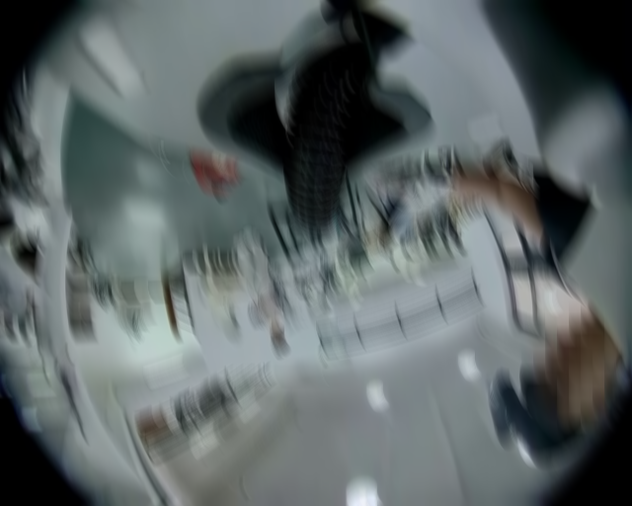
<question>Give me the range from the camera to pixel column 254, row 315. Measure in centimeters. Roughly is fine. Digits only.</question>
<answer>192</answer>
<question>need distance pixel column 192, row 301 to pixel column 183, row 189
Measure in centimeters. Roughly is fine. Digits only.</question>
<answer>214</answer>
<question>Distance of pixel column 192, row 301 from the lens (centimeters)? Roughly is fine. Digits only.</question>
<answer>213</answer>
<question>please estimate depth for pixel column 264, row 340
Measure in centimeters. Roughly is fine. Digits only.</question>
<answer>304</answer>
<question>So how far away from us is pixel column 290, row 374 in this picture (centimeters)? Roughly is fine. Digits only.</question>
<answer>596</answer>
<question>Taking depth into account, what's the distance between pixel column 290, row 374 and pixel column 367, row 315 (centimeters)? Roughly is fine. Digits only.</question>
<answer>501</answer>
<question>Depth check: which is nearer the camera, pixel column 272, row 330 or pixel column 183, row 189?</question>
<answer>pixel column 183, row 189</answer>
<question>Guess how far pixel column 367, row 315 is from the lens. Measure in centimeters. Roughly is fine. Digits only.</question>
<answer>469</answer>
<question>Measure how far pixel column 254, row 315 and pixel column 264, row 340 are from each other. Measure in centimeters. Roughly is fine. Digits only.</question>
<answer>167</answer>
